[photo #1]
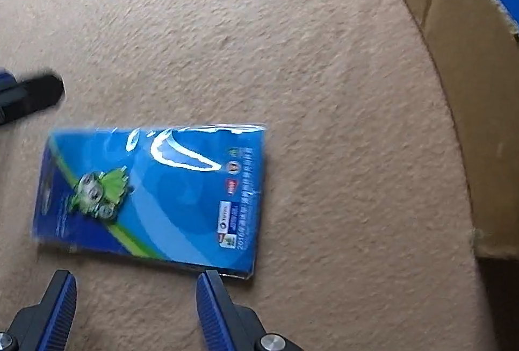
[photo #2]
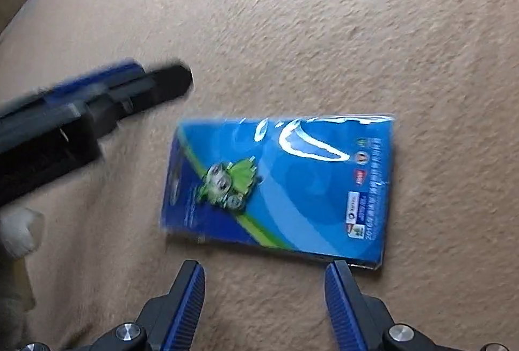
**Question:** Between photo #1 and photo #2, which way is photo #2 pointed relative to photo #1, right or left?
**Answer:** left

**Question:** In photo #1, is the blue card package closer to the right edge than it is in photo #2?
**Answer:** no

